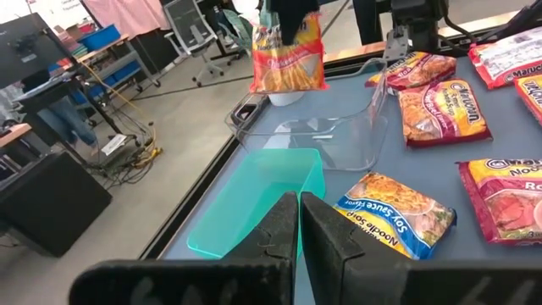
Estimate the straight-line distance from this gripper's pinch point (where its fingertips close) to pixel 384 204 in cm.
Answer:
23.8

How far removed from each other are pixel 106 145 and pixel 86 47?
1.920 m

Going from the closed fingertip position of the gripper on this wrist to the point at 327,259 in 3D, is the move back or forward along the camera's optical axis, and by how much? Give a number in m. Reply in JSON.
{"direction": "back", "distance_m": 0.041}

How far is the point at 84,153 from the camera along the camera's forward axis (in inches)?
130.45

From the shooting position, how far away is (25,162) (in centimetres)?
249.4

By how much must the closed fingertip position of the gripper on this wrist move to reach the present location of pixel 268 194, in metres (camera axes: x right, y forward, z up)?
(-0.019, 0.336, -0.045)

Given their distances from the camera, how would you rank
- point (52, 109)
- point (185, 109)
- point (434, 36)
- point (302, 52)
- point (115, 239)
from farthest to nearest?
point (185, 109), point (52, 109), point (115, 239), point (434, 36), point (302, 52)

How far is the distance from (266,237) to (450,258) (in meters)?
0.282

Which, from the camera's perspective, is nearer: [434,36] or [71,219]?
[434,36]

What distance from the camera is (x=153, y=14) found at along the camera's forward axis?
5188 mm

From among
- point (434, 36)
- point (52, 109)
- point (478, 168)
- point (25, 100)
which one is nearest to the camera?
point (478, 168)

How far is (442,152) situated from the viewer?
14.80 inches

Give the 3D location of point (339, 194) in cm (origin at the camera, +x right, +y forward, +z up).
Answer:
(9.3, 39.0, -5.6)

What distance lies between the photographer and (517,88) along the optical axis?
393 millimetres

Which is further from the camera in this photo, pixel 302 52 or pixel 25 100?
pixel 25 100

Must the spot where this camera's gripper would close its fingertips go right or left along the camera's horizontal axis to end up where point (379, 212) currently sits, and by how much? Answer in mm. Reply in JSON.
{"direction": "right", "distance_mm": 110}

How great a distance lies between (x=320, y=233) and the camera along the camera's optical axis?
74 mm

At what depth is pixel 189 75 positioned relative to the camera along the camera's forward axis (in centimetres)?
477.7

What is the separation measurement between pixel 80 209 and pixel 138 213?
1.763 feet

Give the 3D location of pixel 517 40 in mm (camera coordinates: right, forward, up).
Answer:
(414, 460, 194)

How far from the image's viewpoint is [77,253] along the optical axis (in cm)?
202.2

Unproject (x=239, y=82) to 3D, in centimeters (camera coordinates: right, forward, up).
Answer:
(-44.5, 356.8, 94.2)

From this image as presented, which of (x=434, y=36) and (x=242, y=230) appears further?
(x=434, y=36)

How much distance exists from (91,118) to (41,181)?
2797mm

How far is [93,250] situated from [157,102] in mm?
2845

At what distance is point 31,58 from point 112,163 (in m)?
1.213

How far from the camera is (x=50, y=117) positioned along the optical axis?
286.6cm
